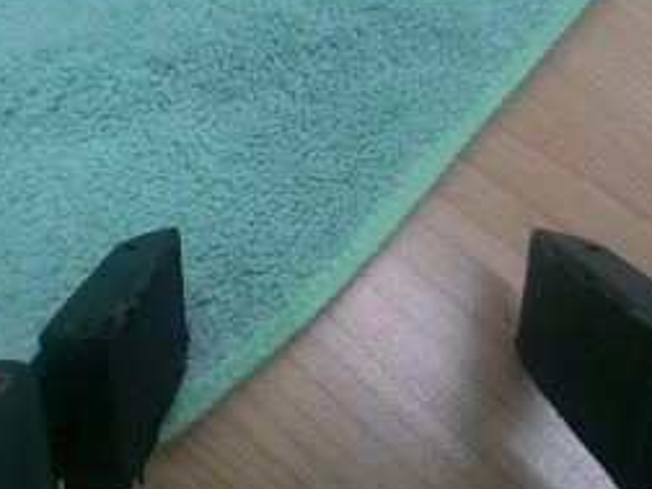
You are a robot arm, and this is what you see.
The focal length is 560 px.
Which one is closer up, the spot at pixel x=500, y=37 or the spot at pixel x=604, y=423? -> the spot at pixel x=604, y=423
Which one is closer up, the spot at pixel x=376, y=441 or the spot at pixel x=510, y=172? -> the spot at pixel x=376, y=441
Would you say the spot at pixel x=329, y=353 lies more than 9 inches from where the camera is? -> no
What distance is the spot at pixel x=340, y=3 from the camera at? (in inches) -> 4.6 inches
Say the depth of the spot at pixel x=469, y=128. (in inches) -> 4.4 inches
